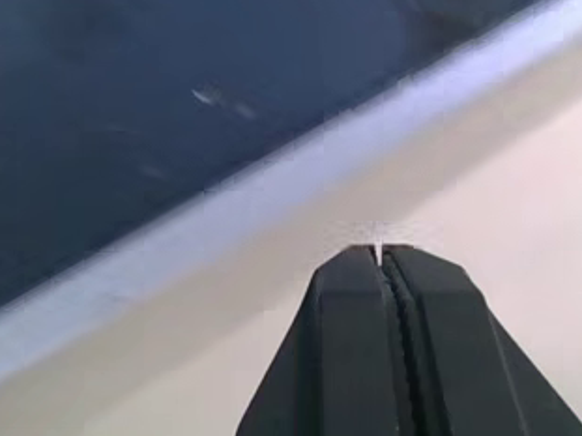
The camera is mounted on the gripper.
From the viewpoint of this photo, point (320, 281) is 8 centimeters away.
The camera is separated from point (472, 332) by 7 centimeters.
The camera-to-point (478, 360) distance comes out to 7 centimeters.
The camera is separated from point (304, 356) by 7 centimeters.
